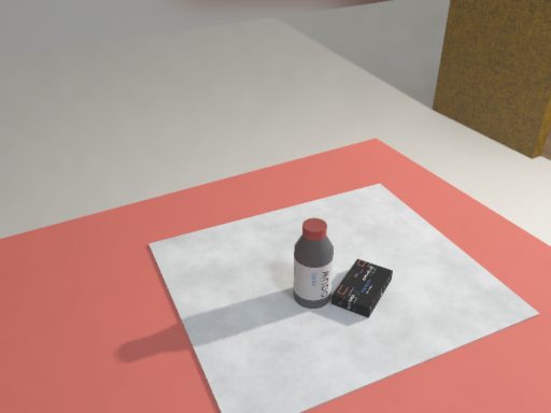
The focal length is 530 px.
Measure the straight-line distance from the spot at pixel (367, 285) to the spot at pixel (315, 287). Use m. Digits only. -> 0.077
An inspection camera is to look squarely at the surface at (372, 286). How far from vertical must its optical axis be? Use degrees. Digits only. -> 0
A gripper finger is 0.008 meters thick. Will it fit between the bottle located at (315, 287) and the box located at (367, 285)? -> No
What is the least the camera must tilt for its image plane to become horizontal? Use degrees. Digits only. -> 57
